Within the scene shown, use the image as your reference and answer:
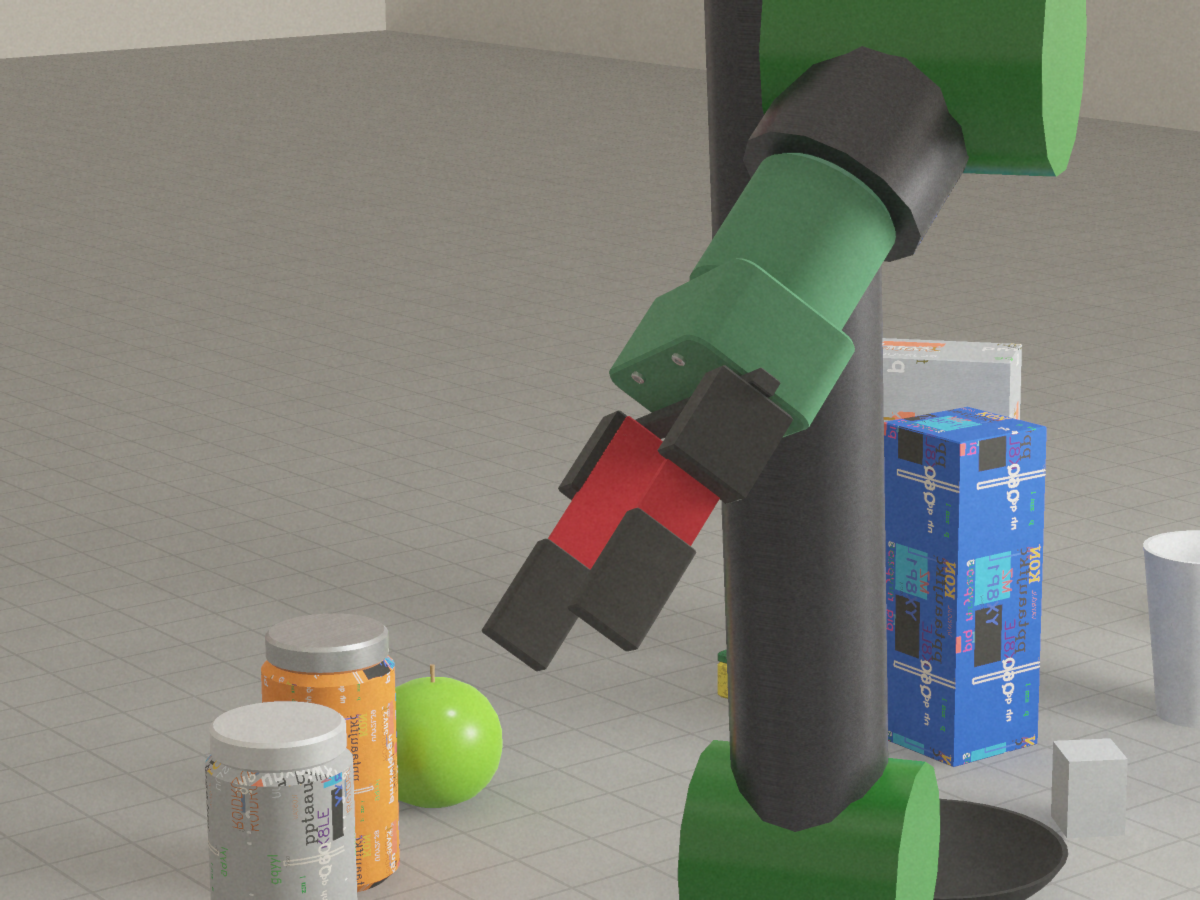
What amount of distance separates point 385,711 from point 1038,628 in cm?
43.3

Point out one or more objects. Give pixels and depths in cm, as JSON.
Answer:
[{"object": "block", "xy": [1089, 788], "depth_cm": 157.6}, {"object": "box", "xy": [963, 582], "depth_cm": 166.9}]

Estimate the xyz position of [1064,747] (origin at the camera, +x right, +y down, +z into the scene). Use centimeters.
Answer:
(26.0, 16.6, 159.4)

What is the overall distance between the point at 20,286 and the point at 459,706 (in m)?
1.81

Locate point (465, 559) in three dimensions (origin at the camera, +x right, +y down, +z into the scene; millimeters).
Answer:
(-101, 82, 2146)

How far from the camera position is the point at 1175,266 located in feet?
10.99

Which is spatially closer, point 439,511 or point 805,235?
point 805,235

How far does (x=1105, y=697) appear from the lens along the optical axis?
5.963 ft

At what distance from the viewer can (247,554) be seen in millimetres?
2165

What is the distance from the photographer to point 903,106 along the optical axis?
0.95m

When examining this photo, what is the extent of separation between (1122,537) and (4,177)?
239.1 centimetres

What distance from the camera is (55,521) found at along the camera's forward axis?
7.428 feet

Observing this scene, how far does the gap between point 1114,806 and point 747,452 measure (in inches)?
29.91

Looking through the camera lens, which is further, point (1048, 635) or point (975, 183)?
point (975, 183)

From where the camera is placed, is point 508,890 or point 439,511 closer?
point 508,890

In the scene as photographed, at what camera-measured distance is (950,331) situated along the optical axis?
298.2cm

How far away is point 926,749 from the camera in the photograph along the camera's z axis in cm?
171.1

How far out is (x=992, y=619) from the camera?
5.542 feet
